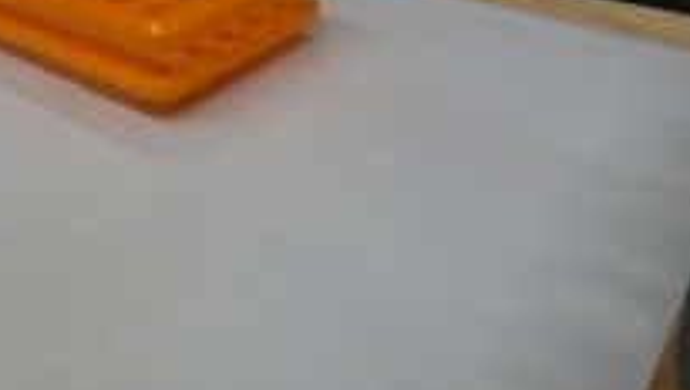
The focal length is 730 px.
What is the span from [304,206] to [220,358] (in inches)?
3.13

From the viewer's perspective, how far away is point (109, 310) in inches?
9.17

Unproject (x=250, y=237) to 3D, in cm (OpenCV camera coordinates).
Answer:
(-3.5, 1.5, 26.6)

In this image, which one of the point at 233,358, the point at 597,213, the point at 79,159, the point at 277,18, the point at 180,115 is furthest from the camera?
the point at 277,18

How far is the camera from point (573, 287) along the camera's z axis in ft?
0.820

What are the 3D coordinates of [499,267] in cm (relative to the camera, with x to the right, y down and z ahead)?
(5.1, 2.4, 25.7)

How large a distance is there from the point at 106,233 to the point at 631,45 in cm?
28.6

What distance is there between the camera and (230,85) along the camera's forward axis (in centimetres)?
35.8

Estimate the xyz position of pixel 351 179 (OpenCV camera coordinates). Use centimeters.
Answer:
(0.2, -0.6, 29.7)

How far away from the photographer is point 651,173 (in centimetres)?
30.5

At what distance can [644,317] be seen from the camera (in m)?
0.240

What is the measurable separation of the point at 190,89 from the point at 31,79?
0.099 m

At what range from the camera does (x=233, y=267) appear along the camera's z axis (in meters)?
0.252

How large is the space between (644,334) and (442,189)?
9.0 centimetres

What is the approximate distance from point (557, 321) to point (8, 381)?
0.169 m

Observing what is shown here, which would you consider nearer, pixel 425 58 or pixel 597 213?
pixel 597 213

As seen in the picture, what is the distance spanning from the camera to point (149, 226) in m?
0.268

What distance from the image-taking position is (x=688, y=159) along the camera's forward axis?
314 mm

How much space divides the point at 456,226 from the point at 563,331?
56 millimetres

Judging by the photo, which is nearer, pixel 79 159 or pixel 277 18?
pixel 79 159

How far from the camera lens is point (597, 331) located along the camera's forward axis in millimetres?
235

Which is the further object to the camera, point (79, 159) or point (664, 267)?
point (79, 159)

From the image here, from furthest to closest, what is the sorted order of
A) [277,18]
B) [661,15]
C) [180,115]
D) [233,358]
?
[661,15]
[277,18]
[180,115]
[233,358]
